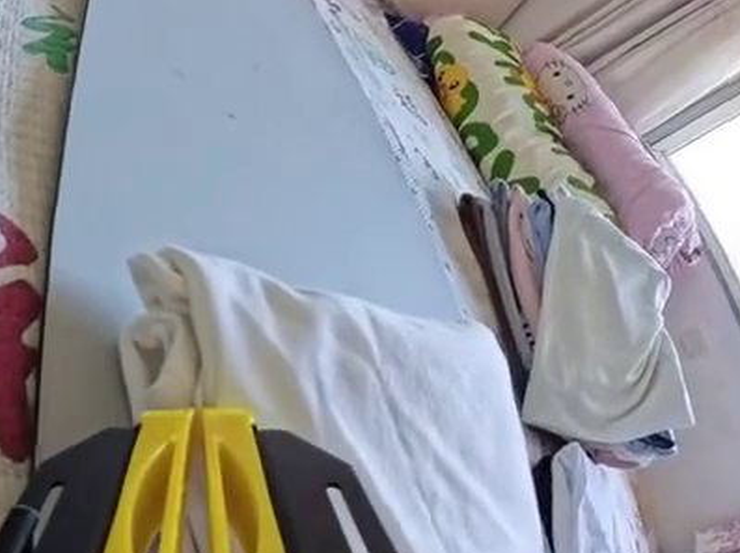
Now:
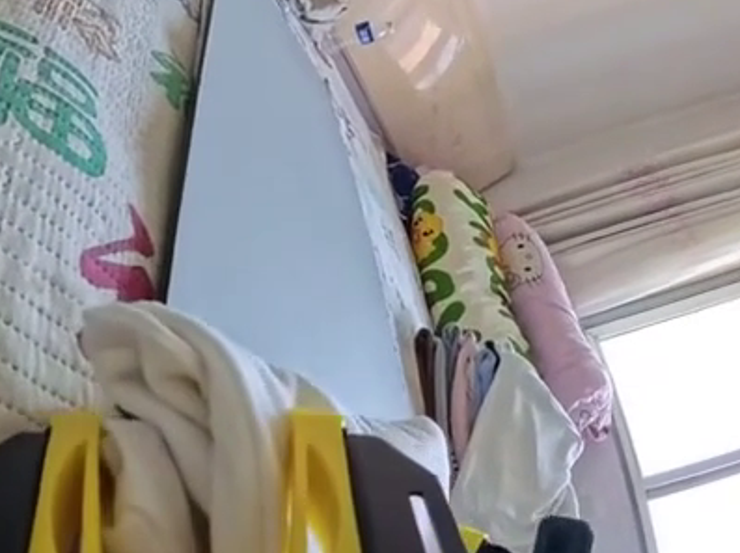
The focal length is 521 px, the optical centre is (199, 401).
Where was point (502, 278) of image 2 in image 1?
[546, 113]
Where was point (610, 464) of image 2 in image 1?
[710, 288]
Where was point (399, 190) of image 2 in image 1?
[412, 49]
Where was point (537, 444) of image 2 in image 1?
[618, 292]
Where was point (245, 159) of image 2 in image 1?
[160, 91]
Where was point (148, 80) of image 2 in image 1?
[19, 57]
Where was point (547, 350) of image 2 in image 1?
[614, 181]
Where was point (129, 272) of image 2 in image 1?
[4, 294]
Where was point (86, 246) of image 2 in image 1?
out of view
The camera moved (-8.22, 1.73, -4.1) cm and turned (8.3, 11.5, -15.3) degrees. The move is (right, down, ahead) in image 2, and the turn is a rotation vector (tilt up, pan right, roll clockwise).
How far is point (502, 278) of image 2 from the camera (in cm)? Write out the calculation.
In image 1: (546, 113)
Lens distortion: too large to triangulate
Depth by eye ≈ 160.5 cm
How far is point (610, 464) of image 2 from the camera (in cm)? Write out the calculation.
In image 1: (710, 288)
Lens distortion: too large to triangulate
Depth by eye ≈ 161.2 cm
